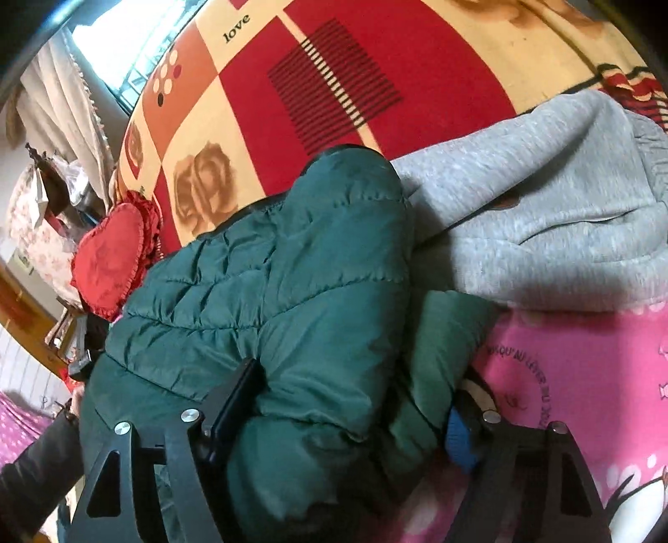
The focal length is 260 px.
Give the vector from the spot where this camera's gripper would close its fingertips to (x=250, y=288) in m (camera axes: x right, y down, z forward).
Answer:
(-0.046, -0.041, 0.001)

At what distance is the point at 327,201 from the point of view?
0.383ft

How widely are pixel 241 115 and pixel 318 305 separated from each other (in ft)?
1.00

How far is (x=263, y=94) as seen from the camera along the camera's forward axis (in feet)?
0.74

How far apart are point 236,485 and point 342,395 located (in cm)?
4.4

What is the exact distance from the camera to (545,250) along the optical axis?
99mm

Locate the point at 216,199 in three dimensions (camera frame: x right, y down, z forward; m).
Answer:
(-0.174, -0.142, 0.330)

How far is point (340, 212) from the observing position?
10.9 cm

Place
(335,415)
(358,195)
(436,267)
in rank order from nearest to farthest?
(335,415)
(358,195)
(436,267)

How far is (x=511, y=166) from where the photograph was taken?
0.357ft

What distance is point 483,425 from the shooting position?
6.6cm

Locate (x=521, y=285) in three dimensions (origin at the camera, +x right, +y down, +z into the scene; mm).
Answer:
(92, -6, 104)

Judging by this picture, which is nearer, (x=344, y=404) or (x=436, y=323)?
(x=344, y=404)

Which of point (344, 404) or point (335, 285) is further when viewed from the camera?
point (335, 285)

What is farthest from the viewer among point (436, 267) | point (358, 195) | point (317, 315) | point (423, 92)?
point (423, 92)

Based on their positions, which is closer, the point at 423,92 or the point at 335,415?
the point at 335,415

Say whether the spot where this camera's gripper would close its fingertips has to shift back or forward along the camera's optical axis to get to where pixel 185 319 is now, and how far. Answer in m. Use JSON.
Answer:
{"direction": "forward", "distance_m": 0.021}

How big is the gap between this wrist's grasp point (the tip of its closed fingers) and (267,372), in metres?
0.04

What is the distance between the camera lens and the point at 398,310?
0.283 feet

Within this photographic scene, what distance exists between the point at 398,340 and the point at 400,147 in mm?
182

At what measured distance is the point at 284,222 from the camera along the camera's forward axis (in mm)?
134

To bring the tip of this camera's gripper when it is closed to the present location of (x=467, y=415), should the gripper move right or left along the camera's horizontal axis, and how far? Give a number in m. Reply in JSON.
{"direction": "right", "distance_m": 0.044}

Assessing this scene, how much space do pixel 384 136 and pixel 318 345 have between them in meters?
0.20

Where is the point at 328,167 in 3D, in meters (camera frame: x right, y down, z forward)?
(-0.004, -0.069, 0.126)

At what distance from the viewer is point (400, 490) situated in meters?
0.07

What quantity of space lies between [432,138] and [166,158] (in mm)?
477

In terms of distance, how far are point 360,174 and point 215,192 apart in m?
0.29
